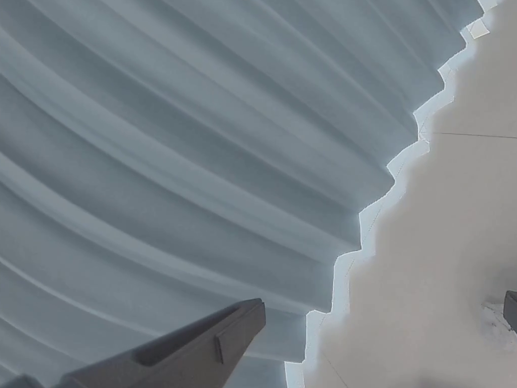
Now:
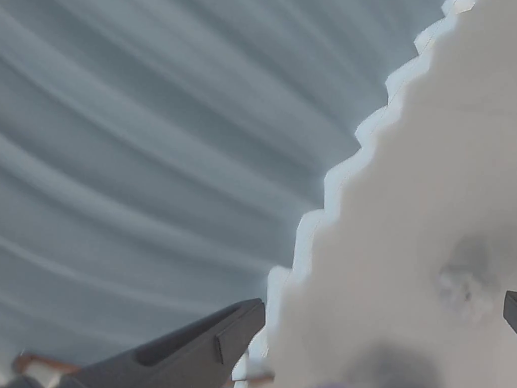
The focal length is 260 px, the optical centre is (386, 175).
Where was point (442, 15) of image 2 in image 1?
[463, 45]
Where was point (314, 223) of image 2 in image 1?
[350, 261]
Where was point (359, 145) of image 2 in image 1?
[392, 181]
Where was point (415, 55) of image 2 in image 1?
[441, 86]
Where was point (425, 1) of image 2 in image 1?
[446, 33]
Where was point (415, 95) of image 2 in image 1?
[443, 126]
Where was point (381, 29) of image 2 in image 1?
[403, 67]
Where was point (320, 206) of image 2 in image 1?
[356, 245]
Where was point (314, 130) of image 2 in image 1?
[346, 170]
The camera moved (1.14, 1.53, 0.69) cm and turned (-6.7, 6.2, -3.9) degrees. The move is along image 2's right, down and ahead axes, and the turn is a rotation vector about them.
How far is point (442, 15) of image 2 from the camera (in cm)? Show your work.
In image 1: (463, 45)
Lens distortion: too large to triangulate
Estimated depth: about 81.1 cm
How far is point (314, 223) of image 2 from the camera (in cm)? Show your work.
In image 1: (350, 261)
Lens distortion: small
Corrected for the turn = (350, 261) rotated by (6.7, -6.2, 3.9) degrees = (318, 226)
Shift in x = 318 - 314 = 4 px, too small to triangulate
Estimated depth: about 81.3 cm
